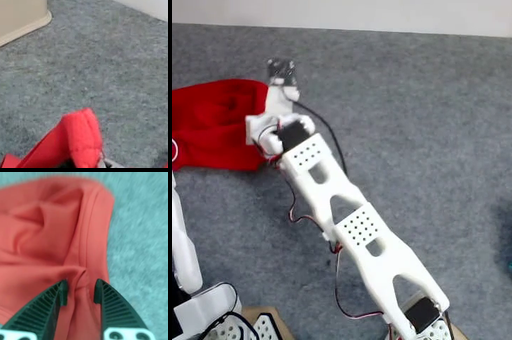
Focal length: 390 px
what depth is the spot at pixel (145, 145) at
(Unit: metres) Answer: 0.311
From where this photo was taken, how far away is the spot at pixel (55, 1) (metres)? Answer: 0.453
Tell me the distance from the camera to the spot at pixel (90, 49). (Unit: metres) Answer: 0.397
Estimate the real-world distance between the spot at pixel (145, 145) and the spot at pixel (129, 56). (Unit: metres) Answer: 0.114
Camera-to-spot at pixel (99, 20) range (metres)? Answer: 0.433
